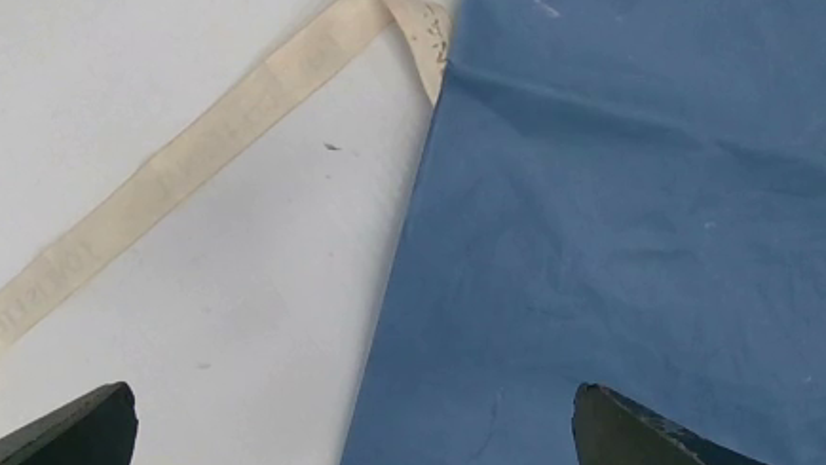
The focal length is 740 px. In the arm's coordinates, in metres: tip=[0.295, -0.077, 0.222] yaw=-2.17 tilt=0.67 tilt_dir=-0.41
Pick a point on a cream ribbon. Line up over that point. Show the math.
Cream ribbon: at (357, 18)
Where the gripper would land: (433, 266)
Offset right in the picture ≈ -0.032 m
Offset up in the picture ≈ 0.108 m
Picture right, in the arm's axes = (cos(yaw), sin(yaw)) = (cos(-2.17), sin(-2.17)) = (-0.564, -0.826)
Picture up, in the arm's axes = (-sin(yaw), cos(yaw)) = (0.826, -0.564)
Move = offset right × picture right + offset up × picture up = -0.032 × (-0.564, -0.826) + 0.108 × (0.826, -0.564) = (0.107, -0.034) m
Goal = tip + move = (0.295, -0.077) + (0.107, -0.034) = (0.402, -0.111) m
Length of the move = √(0.107² + (-0.034)²) = 0.112 m
Lined up before the move (within 0.02 m)? 0.112 ≥ 0.02, so no
